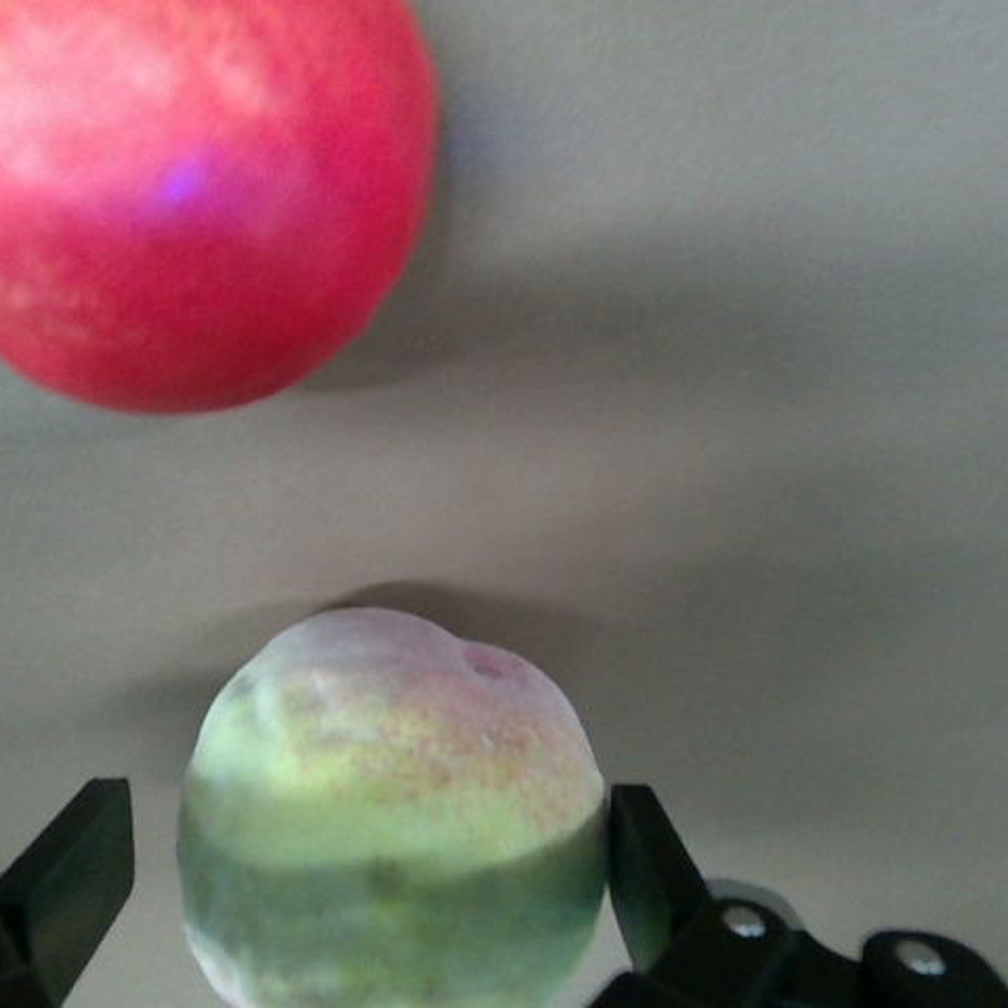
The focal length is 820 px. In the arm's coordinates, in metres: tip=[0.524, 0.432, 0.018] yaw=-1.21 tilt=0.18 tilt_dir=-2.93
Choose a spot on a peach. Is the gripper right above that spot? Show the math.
Peach: at (391, 796)
Where the gripper would land: (378, 803)
Error right in the picture: about 0.005 m
Error up in the picture: about 0.026 m
Picture right, in the arm's axes = (cos(yaw), sin(yaw)) = (cos(-1.21), sin(-1.21)) = (0.353, -0.936)
Picture up, in the arm's axes = (-sin(yaw), cos(yaw)) = (0.936, 0.353)
Move = error right * picture right + error up * picture up = 0.005 * (0.353, -0.936) + 0.026 * (0.936, 0.353) = (0.026, 0.004) m
Target = tip + move = (0.524, 0.432) + (0.026, 0.004) = (0.550, 0.436) m
Length of the move = sqrt(0.026^2 + 0.004^2) = 0.026 m
Lined up (within 0.02 m)? 0.026 >= 0.02, so no
